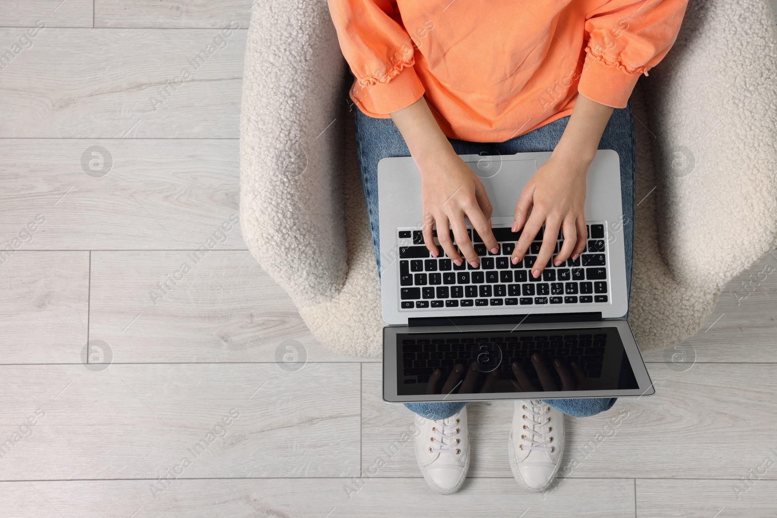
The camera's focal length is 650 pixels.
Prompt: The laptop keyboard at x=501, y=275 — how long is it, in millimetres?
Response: 271 millimetres

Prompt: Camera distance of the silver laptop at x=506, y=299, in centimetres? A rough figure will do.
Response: 84 centimetres

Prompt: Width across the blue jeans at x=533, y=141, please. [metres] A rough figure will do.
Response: 0.45 metres

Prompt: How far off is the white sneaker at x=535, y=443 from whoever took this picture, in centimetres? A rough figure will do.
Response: 113 centimetres

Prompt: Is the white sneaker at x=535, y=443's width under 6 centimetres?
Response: No

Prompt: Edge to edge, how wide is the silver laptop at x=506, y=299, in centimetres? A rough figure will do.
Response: 33 centimetres

